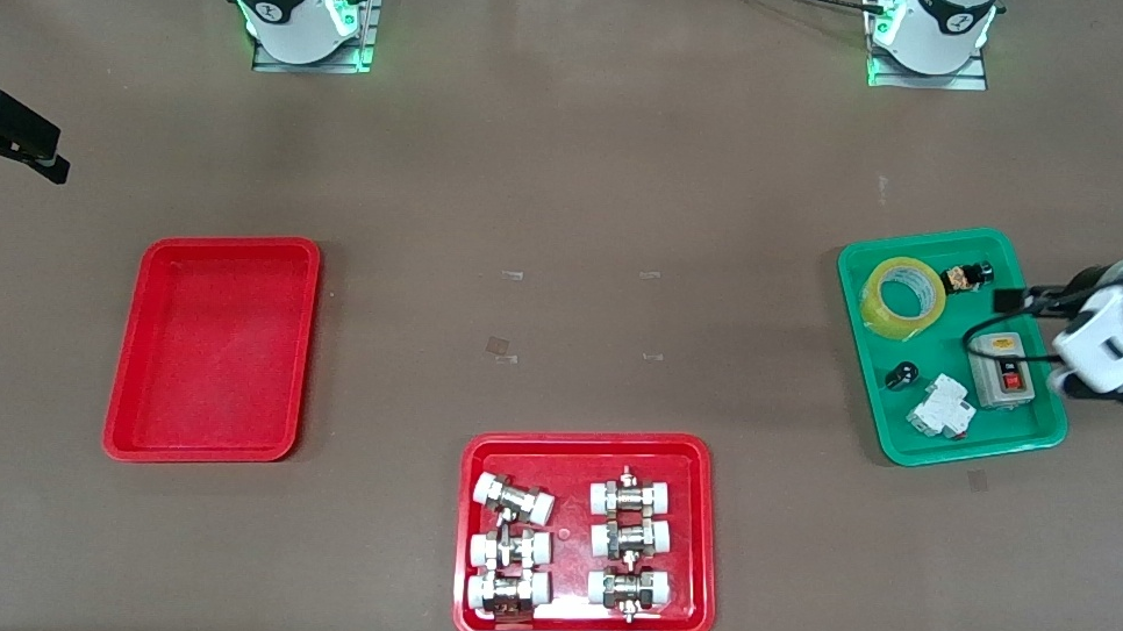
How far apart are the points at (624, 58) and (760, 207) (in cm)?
34.4
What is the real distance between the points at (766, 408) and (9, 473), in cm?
105.6
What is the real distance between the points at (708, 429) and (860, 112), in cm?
58.9
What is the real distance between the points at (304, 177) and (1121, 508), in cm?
128.8
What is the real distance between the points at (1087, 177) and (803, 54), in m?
0.49
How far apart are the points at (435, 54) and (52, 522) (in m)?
0.90
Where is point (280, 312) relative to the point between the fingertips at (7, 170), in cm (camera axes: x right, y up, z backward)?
2.9, -11.0, -47.4
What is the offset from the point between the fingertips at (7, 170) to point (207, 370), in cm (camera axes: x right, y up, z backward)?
-6.5, -19.5, -44.6
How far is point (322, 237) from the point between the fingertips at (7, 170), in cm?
52.0
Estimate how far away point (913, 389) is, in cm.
108.1
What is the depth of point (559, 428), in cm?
106.5
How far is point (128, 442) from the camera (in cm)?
106.0
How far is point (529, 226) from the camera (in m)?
1.18
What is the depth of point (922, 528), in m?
1.02
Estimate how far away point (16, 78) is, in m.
1.26
